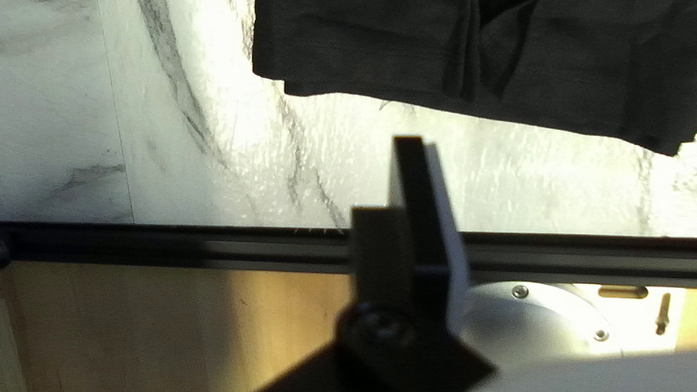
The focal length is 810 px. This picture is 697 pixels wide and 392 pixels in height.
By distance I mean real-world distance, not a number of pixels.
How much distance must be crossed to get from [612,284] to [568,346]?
0.044 metres

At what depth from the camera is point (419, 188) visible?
0.128 metres

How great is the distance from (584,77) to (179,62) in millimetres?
213

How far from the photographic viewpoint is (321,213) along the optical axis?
0.484 metres

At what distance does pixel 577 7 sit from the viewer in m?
0.404

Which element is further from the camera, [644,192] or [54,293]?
[54,293]

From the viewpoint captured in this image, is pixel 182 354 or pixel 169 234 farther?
pixel 182 354

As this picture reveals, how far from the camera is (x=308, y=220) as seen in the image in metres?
0.488

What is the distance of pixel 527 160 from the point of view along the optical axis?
0.456m

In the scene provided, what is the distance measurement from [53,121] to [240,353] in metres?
0.192

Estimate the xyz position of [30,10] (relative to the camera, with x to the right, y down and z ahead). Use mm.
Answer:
(-172, -101, 444)

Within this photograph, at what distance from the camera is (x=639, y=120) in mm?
427

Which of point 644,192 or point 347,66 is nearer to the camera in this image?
point 347,66

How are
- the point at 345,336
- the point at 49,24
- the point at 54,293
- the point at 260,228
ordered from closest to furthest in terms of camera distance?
the point at 345,336 → the point at 49,24 → the point at 260,228 → the point at 54,293

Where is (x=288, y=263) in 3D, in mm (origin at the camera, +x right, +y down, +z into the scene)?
(-35, 40, 489)

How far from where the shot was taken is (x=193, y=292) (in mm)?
529

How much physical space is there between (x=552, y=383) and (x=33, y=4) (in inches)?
16.79

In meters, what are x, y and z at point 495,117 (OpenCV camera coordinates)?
(0.077, -0.041, 0.440)

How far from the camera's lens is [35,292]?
0.543 meters

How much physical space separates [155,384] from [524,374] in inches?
20.48

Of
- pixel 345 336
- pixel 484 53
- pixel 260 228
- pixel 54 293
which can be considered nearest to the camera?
pixel 345 336

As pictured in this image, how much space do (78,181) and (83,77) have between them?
6.6cm

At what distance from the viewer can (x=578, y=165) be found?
0.455 m
